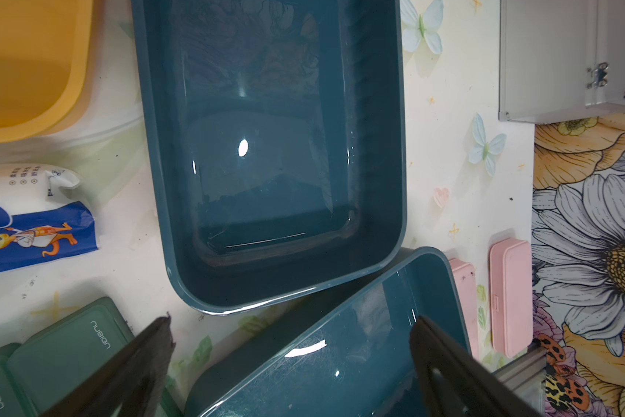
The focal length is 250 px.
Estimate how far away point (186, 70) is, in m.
0.245
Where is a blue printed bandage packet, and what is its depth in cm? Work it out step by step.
Location: (16, 222)
Opposite edges: (19, 163), (23, 266)
Size in the image = sqrt((23 - 19)^2 + (266 - 163)^2) = 103 px
True size: about 7.4 cm
Distance = focal length * true size / size in the image = 250 * 7.4 / 103 = 18.0 cm
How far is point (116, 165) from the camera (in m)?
0.227
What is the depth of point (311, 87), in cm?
29.8
